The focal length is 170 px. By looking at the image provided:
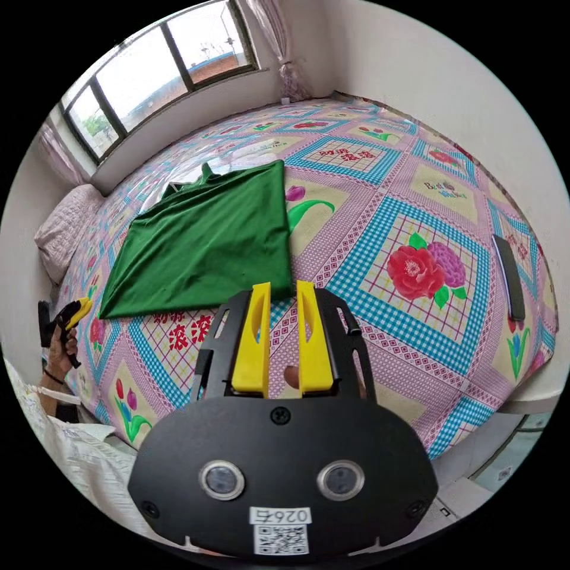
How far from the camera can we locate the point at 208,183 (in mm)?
480

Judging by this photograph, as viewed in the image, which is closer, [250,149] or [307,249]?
[307,249]

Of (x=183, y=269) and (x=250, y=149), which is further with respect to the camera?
(x=250, y=149)

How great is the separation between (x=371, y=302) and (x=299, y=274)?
0.137 meters

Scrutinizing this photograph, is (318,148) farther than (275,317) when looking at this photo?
Yes

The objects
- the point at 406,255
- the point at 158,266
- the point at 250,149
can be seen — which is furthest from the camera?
the point at 250,149

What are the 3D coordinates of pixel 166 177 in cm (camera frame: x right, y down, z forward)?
(-73.7, -69.6, 74.3)

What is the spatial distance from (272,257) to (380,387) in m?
0.287

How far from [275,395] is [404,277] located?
30.2 cm

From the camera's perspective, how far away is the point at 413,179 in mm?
348

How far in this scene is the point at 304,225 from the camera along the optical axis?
0.345 m

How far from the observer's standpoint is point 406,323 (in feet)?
0.757

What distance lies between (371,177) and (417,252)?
26.4 centimetres

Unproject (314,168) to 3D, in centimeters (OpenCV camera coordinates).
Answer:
(9.1, -37.3, 43.4)

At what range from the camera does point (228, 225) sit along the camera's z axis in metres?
0.378

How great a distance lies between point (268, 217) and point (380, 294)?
27.8 centimetres

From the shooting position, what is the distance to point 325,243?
1.042 feet

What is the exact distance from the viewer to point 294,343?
0.847ft

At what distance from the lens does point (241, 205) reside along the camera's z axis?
403 mm

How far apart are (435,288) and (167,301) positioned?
0.562m

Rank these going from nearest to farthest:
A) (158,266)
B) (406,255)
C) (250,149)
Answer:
(406,255) → (158,266) → (250,149)

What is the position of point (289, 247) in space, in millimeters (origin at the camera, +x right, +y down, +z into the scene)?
(8, -84, 331)

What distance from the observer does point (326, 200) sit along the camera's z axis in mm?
365
